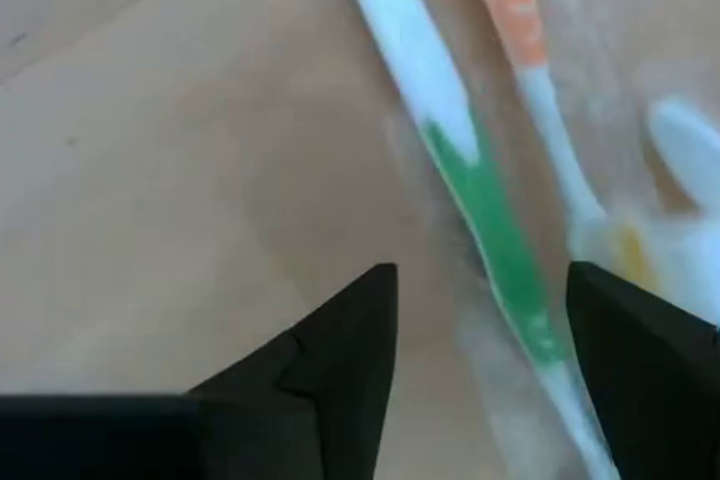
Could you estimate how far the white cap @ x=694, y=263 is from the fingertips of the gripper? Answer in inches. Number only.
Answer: 2.4
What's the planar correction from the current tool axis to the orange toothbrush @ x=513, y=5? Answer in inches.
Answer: right: 0.4, then up: 2.1
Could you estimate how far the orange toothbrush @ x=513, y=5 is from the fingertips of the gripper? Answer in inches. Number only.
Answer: 2.5
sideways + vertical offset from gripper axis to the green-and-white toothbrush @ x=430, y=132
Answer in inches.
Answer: left: 0.4, then up: 1.0
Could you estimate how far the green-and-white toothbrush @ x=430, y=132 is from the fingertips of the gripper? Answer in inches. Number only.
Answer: 1.4
